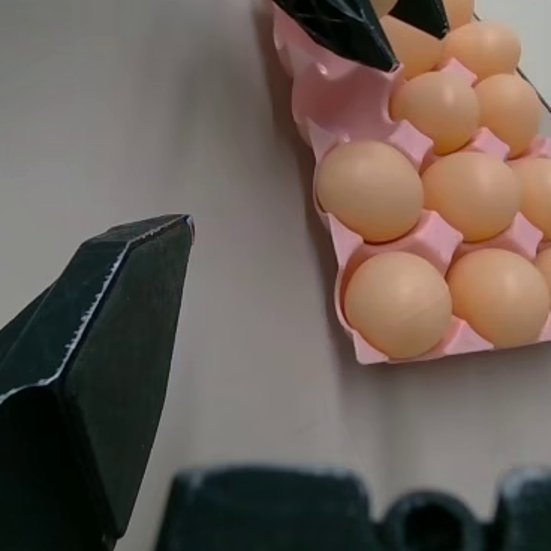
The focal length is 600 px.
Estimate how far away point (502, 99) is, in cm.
28.9
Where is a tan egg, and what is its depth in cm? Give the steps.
Pixel: (499, 291)
Edge pixels: (458, 260), (542, 329)
Span in the image = sqrt((542 - 458)^2 + (329 - 260)^2) = 109 px
Physical span ≈ 4.1 cm
Depth = focal length * physical span / span in the image = 600 * 4.1 / 109 = 22.6 cm
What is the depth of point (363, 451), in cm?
21.2
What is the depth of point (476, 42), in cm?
31.3
